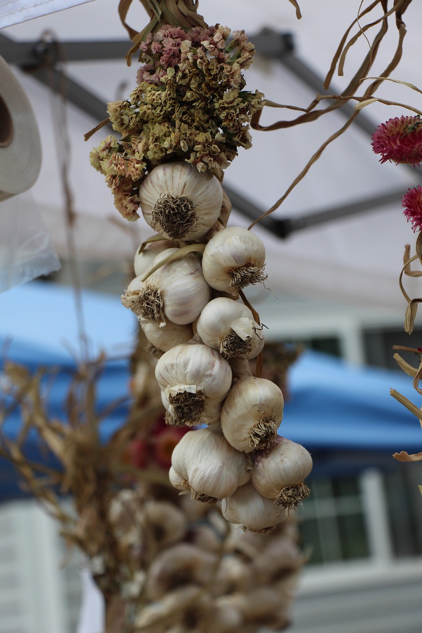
The length of the dried flower bunch @ (x=180, y=111) is about 13.5cm.
Relative to the camera, the dried flower bunch @ (x=180, y=111) sits at a depth of 64.1cm.
